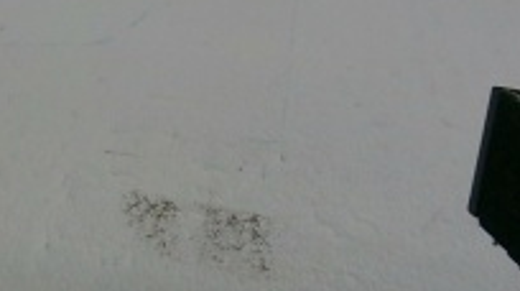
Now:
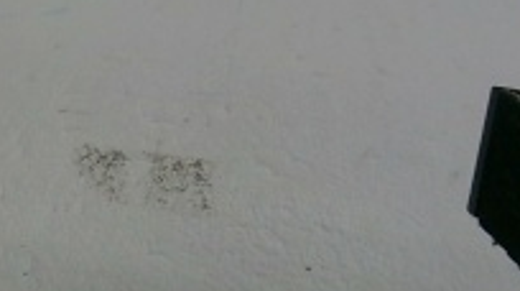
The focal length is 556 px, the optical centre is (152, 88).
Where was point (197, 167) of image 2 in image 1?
[253, 223]
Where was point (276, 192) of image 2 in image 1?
[340, 256]
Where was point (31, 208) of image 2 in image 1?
[78, 259]
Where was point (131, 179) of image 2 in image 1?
[183, 233]
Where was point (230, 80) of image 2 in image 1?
[285, 126]
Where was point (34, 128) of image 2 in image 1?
[79, 170]
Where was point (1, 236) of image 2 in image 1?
[46, 289]
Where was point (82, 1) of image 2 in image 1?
[126, 31]
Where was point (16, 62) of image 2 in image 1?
[58, 96]
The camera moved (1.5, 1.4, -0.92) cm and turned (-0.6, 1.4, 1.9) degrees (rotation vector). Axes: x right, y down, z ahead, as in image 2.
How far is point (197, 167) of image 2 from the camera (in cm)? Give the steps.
Match in image 1: (253, 223)
Lens distortion: small
Corrected for the turn = (253, 223) rotated by (0.6, -1.4, -1.9) degrees = (243, 213)
Disparity in x = 243 − 197 = 46 px
Pixels from centre = 243 − 152 = 91 px
Depth = (focal length × move right − pixels from centre × move ahead) ÷ disparity = (556 × 1.5 − 91 × (-0.92)) ÷ 46 = (834 − (-83.72)) ÷ 46 = 917.72 ÷ 46 = 20.0 cm
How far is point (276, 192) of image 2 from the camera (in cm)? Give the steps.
Match in image 1: (340, 256)
Lens distortion: small
Corrected for the turn = (340, 256) rotated by (0.6, -1.4, -1.9) degrees = (330, 242)
Disparity in x = 330 − 276 = 54 px
Pixels from centre = 330 − 152 = 178 px
Depth = (focal length × move right − pixels from centre × move ahead) ÷ disparity = (556 × 1.5 − 178 × (-0.92)) ÷ 54 = (834 − (-163.76)) ÷ 54 = 997.76 ÷ 54 = 18.5 cm
